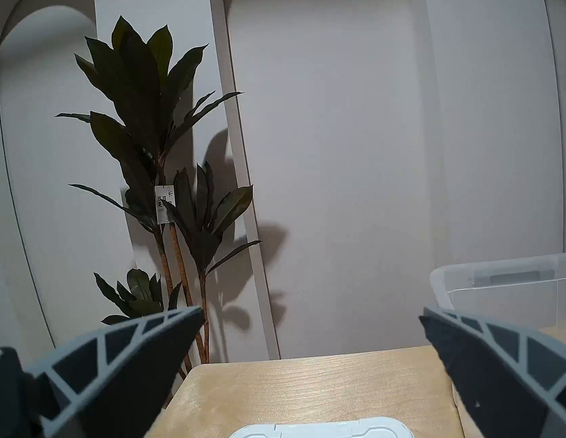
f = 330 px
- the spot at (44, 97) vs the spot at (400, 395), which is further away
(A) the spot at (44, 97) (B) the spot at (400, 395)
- A
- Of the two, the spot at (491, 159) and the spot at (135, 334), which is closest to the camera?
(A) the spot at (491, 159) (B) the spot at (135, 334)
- B
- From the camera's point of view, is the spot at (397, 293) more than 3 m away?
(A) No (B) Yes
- A
